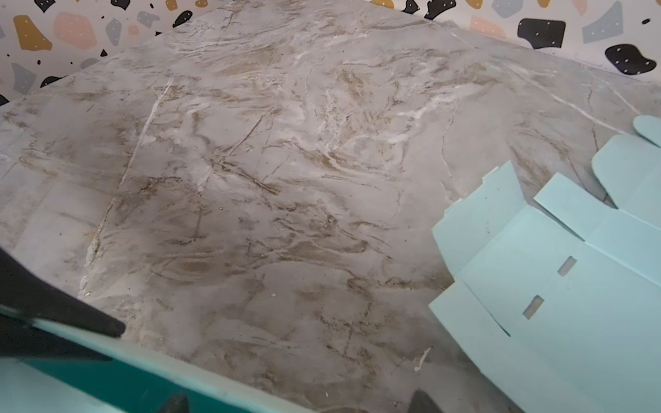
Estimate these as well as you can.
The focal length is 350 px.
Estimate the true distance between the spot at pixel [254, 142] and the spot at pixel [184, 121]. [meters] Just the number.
0.10
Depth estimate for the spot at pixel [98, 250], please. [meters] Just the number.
0.29
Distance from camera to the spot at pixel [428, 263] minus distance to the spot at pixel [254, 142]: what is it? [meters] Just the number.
-0.11
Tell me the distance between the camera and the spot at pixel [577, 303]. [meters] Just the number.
0.25
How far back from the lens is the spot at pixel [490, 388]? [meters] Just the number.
0.22
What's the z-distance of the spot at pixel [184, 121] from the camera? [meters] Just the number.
0.41
